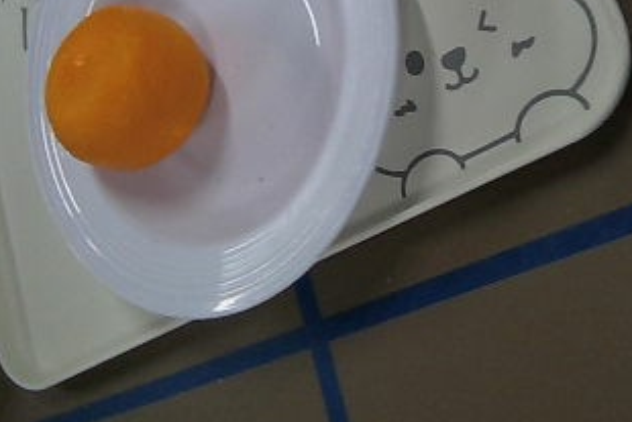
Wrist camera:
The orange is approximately eight centimetres in width.
